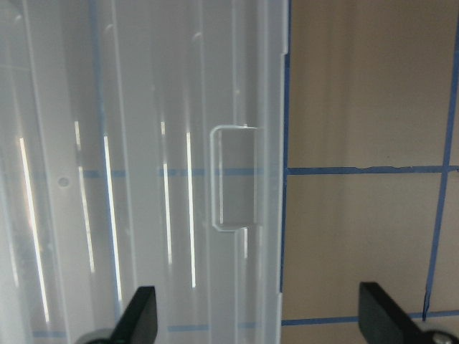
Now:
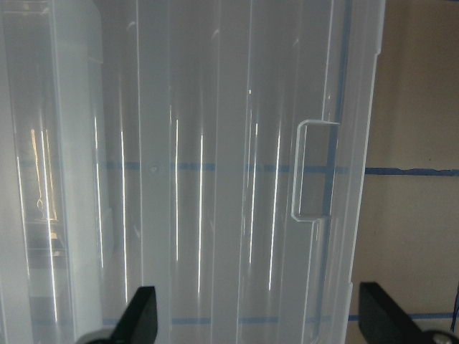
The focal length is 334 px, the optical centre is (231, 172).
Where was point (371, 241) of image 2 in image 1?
[332, 243]
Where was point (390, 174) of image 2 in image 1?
[347, 173]
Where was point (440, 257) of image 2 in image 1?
[406, 257]
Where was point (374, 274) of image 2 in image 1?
[337, 277]
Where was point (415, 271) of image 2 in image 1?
[380, 271]
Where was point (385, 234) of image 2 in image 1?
[346, 235]
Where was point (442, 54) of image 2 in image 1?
[394, 47]
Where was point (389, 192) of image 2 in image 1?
[348, 192]
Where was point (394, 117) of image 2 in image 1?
[347, 114]
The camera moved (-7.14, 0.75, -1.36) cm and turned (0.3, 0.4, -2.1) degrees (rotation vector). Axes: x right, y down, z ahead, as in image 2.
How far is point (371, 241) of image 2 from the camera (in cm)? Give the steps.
In image 1: (332, 243)
Lens distortion: small
Without the rotation = (332, 243) rotated by (-0.3, -0.4, 2.1) degrees = (327, 248)
Disparity in x = 327 − 371 = -44 px
Pixels from centre = 327 − 231 = 96 px
Depth = (focal length × move right − pixels from centre × move ahead) / disparity = (334 × (-7.14) − 96 × (-1.36)) / (-44) = (-2384.76 − (-130.56)) / (-44) = -2254.2 / (-44) = 51.2 cm
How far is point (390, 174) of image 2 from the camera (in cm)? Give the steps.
In image 1: (347, 173)
Lens distortion: small
Without the rotation = (347, 173) rotated by (-0.3, -0.4, 2.1) degrees = (344, 179)
Disparity in x = 344 − 390 = -46 px
Pixels from centre = 344 − 231 = 113 px
Depth = (focal length × move right − pixels from centre × move ahead) / disparity = (334 × (-7.14) − 113 × (-1.36)) / (-46) = (-2384.76 − (-153.68)) / (-46) = -2231.08 / (-46) = 48.5 cm
